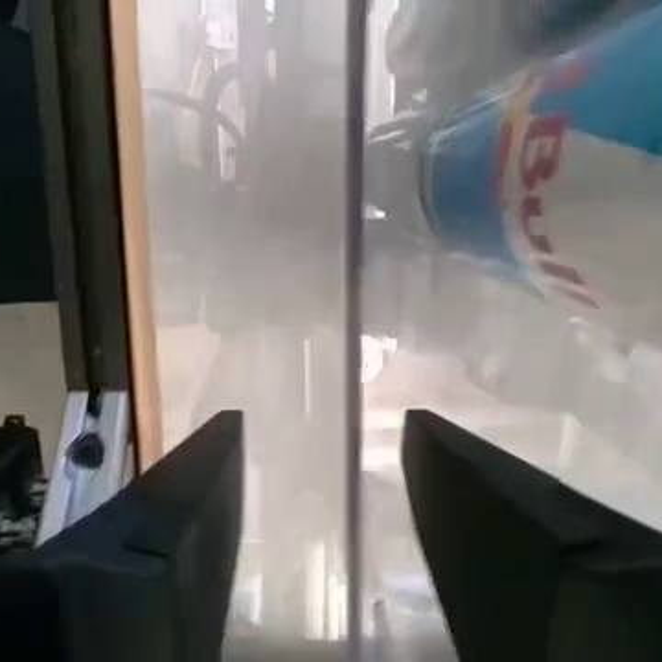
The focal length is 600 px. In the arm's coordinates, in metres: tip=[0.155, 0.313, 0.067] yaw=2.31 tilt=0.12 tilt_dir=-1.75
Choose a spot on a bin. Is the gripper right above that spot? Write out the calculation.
Bin: at (355, 276)
Where the gripper would land: (329, 313)
Error right in the image ≈ 0.009 m
Error up in the image ≈ 0.012 m
Image right, in the arm's axes = (cos(yaw), sin(yaw)) = (cos(2.31), sin(2.31)) = (-0.674, 0.739)
Image up, in the arm's axes = (-sin(yaw), cos(yaw)) = (-0.739, -0.674)
Move = error right × image right + error up × image up = 0.009 × (-0.674, 0.739) + 0.012 × (-0.739, -0.674) = (-0.015, -0.001) m
Goal = tip + move = (0.155, 0.313) + (-0.015, -0.001) = (0.140, 0.312) m
Length of the move = √((-0.015)² + (-0.001)²) = 0.015 m
Lined up (within 0.02 m)? 0.015 < 0.02, so yes
